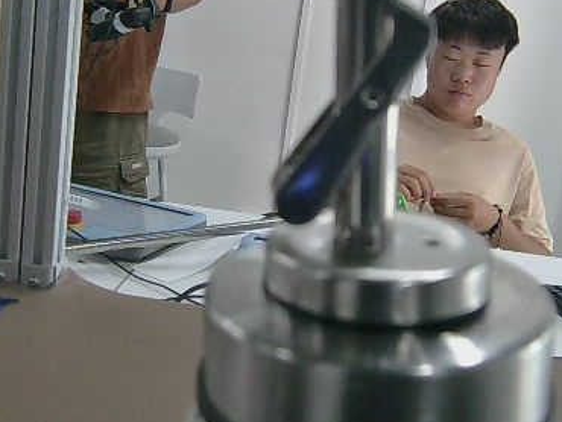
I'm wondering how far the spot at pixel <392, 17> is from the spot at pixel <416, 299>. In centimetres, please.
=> roughly 8.5 centimetres
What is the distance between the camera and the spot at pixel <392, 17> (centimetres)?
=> roughly 20.5 centimetres
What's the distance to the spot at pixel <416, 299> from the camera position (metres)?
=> roughly 0.211 metres
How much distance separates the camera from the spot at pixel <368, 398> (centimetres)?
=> roughly 19.8 centimetres
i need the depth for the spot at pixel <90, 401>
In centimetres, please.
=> roughly 49.8 centimetres
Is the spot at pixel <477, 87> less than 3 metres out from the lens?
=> yep
